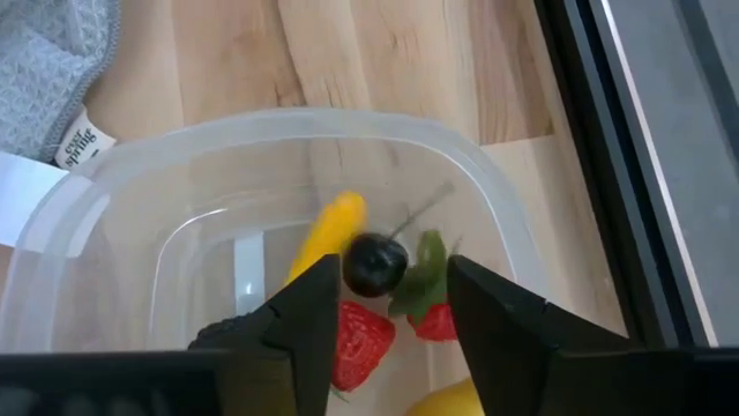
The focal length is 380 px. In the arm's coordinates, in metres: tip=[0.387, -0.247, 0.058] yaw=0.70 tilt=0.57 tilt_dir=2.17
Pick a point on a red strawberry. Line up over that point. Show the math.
Red strawberry: pixel (365, 336)
Going straight down, the gripper lands at: (390, 272)
Error right in the picture ≈ -0.009 m
Error up in the picture ≈ -0.023 m
Picture right, in the arm's axes = (cos(yaw), sin(yaw)) = (cos(0.70), sin(0.70)) = (0.765, 0.644)
Picture up, in the arm's axes = (-sin(yaw), cos(yaw)) = (-0.644, 0.765)
Move = error right × picture right + error up × picture up = -0.009 × (0.765, 0.644) + (-0.023) × (-0.644, 0.765) = (0.008, -0.023) m
Target = tip + move = (0.387, -0.247) + (0.008, -0.023) = (0.395, -0.270) m
Distance to move = √(0.008² + (-0.023)²) = 0.024 m
Lined up to begin with (within 0.02 m)? 0.024 ≥ 0.02, so no
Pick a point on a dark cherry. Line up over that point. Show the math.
Dark cherry: pixel (375, 258)
Going straight down, the gripper lands at: (390, 272)
Error right in the picture ≈ -0.005 m
Error up in the picture ≈ 0.005 m
Picture right, in the arm's axes = (cos(yaw), sin(yaw)) = (cos(0.70), sin(0.70)) = (0.765, 0.644)
Picture up, in the arm's axes = (-sin(yaw), cos(yaw)) = (-0.644, 0.765)
Move = error right × picture right + error up × picture up = -0.005 × (0.765, 0.644) + 0.005 × (-0.644, 0.765) = (-0.007, 0.001) m
Target = tip + move = (0.387, -0.247) + (-0.007, 0.001) = (0.380, -0.246) m
Distance to move = √((-0.007)² + 0.001²) = 0.007 m
Lined up to begin with (within 0.02 m)? 0.007 < 0.02, so yes
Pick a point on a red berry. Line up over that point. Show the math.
Red berry: pixel (434, 328)
Going straight down, the gripper lands at: (390, 272)
Error right in the picture ≈ 0.018 m
Error up in the picture ≈ -0.020 m
Picture right, in the arm's axes = (cos(yaw), sin(yaw)) = (cos(0.70), sin(0.70)) = (0.765, 0.644)
Picture up, in the arm's axes = (-sin(yaw), cos(yaw)) = (-0.644, 0.765)
Move = error right × picture right + error up × picture up = 0.018 × (0.765, 0.644) + (-0.020) × (-0.644, 0.765) = (0.027, -0.004) m
Target = tip + move = (0.387, -0.247) + (0.027, -0.004) = (0.414, -0.251) m
Distance to move = √(0.027² + (-0.004)²) = 0.027 m
Lined up to begin with (within 0.02 m)? 0.027 ≥ 0.02, so no
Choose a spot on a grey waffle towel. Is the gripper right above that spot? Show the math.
Grey waffle towel: pixel (58, 32)
Going straight down, the gripper lands at: (390, 272)
Error right in the picture ≈ -0.148 m
Error up in the picture ≈ 0.107 m
Picture right, in the arm's axes = (cos(yaw), sin(yaw)) = (cos(0.70), sin(0.70)) = (0.765, 0.644)
Picture up, in the arm's axes = (-sin(yaw), cos(yaw)) = (-0.644, 0.765)
Move = error right × picture right + error up × picture up = -0.148 × (0.765, 0.644) + 0.107 × (-0.644, 0.765) = (-0.182, -0.013) m
Target = tip + move = (0.387, -0.247) + (-0.182, -0.013) = (0.205, -0.260) m
Distance to move = √((-0.182)² + (-0.013)²) = 0.182 m
Lined up (within 0.02 m)? 0.182 ≥ 0.02, so no
